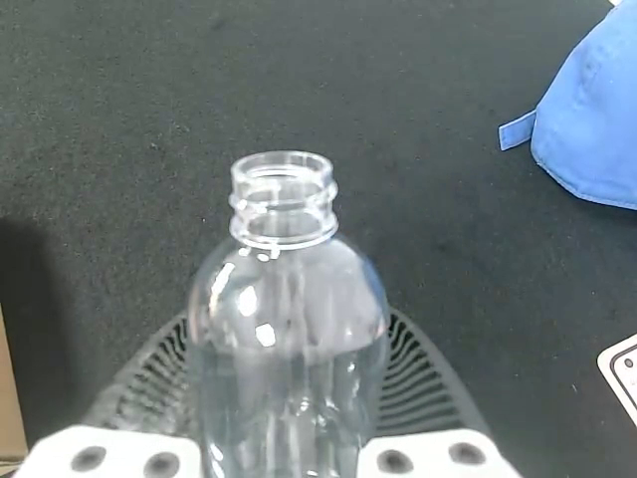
<question>From where the camera stands, is the point at (597, 272) or the point at (182, 87) closer?</question>
<answer>Between the point at (182, 87) and the point at (597, 272), the nearer to the camera turns out to be the point at (597, 272).</answer>
<question>Range to the point at (393, 204) (cm)? Round it.</question>
<answer>The point at (393, 204) is at a depth of 28 centimetres.</answer>
<question>Looking at this photo, would you say the point at (524, 250) is nearer to the camera than the point at (248, 54)? True or false?</question>
<answer>True</answer>
<question>What's the depth of the point at (197, 163) in this frame (cm)? Round it.</question>
<answer>The point at (197, 163) is at a depth of 29 centimetres.</answer>
